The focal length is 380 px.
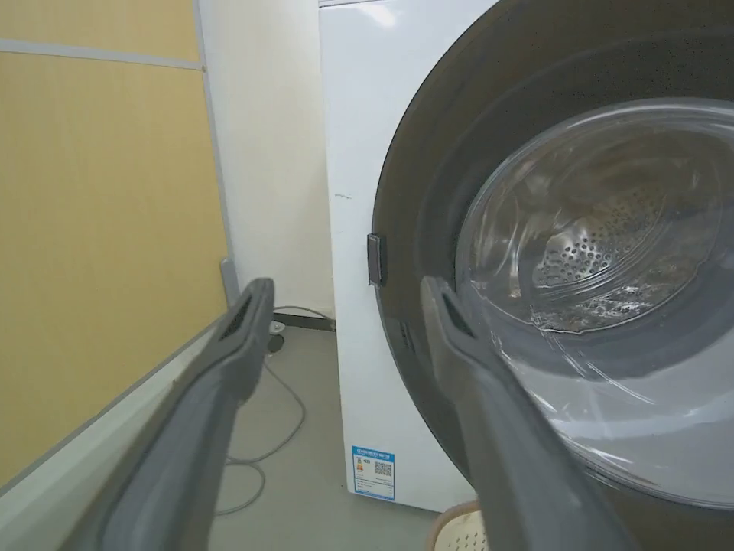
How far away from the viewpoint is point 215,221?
1.06 m

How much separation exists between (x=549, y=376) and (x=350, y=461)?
0.34m

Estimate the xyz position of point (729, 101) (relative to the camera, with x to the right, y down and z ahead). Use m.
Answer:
(0.305, -0.146, 0.303)

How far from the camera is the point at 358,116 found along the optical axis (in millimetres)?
395

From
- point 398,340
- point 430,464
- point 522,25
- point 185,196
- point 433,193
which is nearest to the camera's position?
point 522,25

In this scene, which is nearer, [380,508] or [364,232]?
[364,232]

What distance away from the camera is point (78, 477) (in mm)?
732

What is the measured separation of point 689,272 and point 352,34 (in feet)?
1.45

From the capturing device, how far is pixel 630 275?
436 millimetres

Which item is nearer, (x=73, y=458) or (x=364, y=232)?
(x=364, y=232)

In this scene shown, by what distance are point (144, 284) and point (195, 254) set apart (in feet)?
0.56

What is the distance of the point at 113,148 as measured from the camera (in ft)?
2.37

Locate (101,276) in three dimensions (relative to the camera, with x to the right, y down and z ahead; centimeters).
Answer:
(-54.8, 0.3, 74.4)

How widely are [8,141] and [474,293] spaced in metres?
0.74

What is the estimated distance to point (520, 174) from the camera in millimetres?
402

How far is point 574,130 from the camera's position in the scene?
0.36 meters

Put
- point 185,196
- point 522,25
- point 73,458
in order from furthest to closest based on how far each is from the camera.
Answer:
point 185,196, point 73,458, point 522,25

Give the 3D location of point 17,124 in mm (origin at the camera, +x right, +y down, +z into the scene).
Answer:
(-559, -241, 551)

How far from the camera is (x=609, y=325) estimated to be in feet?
1.50

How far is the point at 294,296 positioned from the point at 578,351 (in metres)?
0.86

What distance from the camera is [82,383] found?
2.418 ft

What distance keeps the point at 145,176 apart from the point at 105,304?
0.29m

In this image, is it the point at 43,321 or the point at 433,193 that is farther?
the point at 43,321
